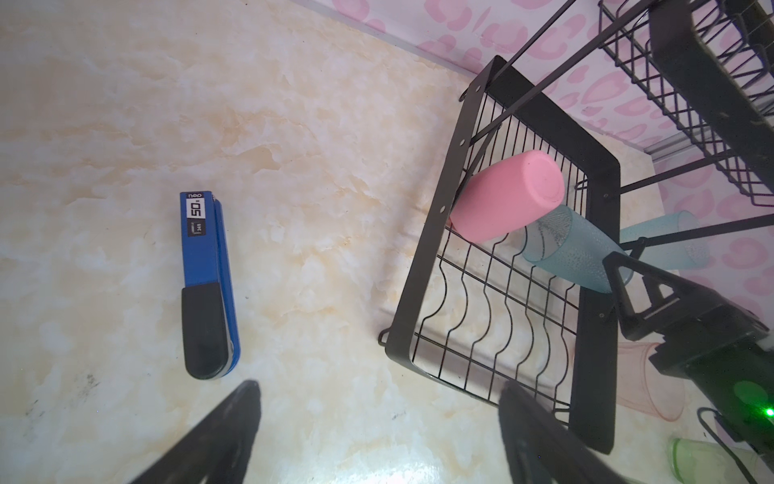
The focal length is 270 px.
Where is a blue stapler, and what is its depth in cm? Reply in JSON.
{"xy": [210, 284], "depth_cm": 20.9}
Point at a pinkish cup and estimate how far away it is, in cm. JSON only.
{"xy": [645, 381], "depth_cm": 31.8}
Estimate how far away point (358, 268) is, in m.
0.310
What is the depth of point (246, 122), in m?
0.298
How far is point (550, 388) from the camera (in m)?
0.373
